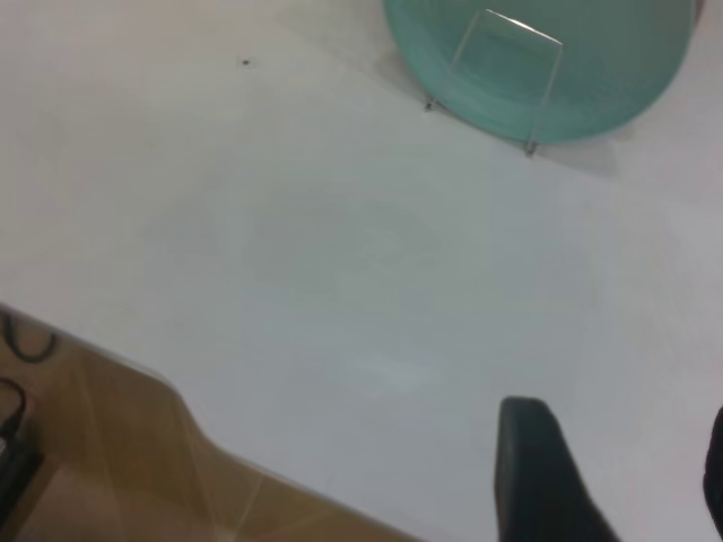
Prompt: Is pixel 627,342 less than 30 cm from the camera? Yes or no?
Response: no

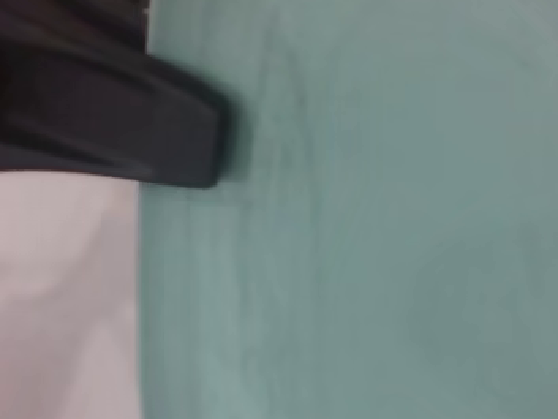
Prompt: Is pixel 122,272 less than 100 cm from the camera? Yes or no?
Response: yes

